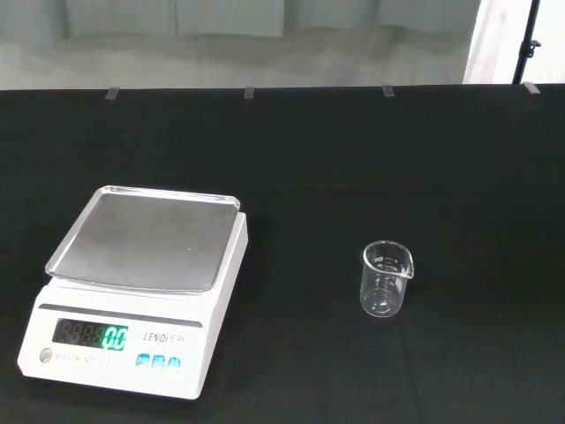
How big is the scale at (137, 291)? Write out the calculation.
Actual size ≈ 24.8 cm
Edge pixels: (105, 388), (165, 190)
Size in pixels = √((165 - 105)² + (388 - 190)²) = 207 px
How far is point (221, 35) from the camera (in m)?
1.279
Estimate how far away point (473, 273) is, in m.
0.675
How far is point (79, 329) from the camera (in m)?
0.560
